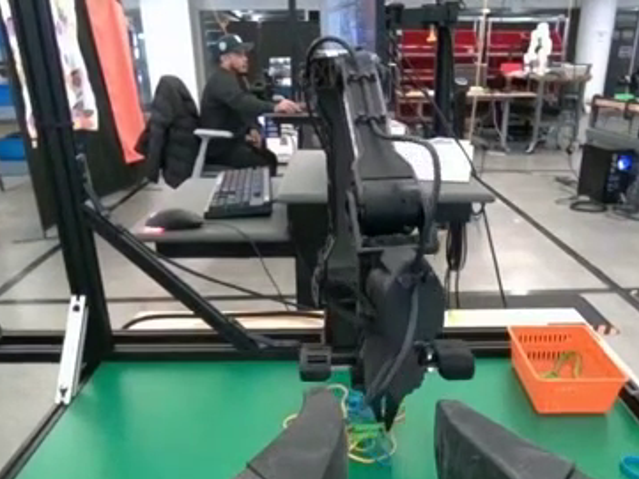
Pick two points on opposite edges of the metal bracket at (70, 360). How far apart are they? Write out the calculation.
Actual span ~ 14.6 cm
Edge pixels: (64, 403), (80, 296)
Span in pixels = sqrt((80 - 64)**2 + (403 - 296)**2) = 108 px
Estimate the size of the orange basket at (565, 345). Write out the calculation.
Actual span ~ 12.7 cm
Edge pixels: (515, 369), (618, 369)
Span in pixels = 618 - 515 = 103 px
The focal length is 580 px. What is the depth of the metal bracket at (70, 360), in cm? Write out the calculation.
Distance from the camera = focal length * actual span / span in pixels = 580 * 14.6 / 108 = 78.4 cm
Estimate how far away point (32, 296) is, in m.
3.043
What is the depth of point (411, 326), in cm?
50.6
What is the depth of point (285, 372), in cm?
80.7
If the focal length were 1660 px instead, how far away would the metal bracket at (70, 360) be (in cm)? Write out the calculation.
Distance from the camera = focal length * actual span / span in pixels = 1660 * 14.6 / 108 = 224.4 cm
